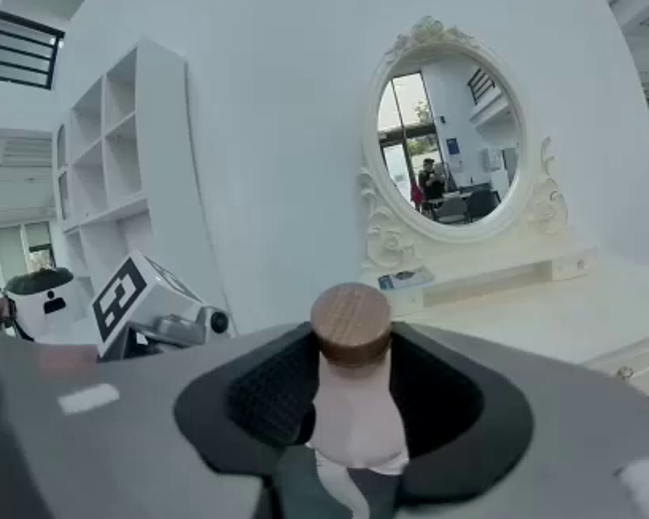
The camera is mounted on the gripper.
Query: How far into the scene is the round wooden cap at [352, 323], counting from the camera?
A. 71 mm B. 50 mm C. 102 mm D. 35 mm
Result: C.
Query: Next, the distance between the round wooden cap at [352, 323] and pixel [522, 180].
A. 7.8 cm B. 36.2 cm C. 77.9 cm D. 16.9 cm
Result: C.
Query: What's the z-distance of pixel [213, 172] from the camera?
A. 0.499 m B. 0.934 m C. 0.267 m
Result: B.
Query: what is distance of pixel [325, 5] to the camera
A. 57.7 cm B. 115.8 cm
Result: A.
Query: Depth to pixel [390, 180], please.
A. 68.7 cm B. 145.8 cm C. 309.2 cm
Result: A.
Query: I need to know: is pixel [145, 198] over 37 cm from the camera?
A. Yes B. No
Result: A.
